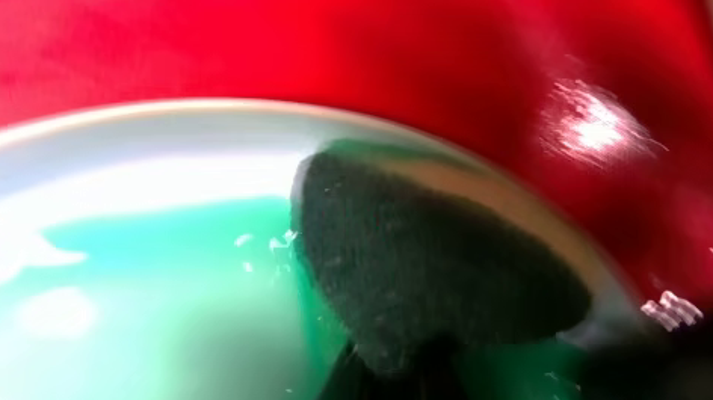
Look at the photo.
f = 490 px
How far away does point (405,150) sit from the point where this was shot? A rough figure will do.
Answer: 103 mm
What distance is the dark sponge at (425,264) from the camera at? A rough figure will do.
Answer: 99 mm
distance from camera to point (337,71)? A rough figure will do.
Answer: 98 mm
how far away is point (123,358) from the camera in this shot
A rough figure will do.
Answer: 103 mm
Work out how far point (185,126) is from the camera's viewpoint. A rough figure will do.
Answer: 94 mm
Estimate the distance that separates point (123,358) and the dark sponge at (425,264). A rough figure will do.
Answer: 64 mm
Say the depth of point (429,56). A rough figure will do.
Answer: 101 mm
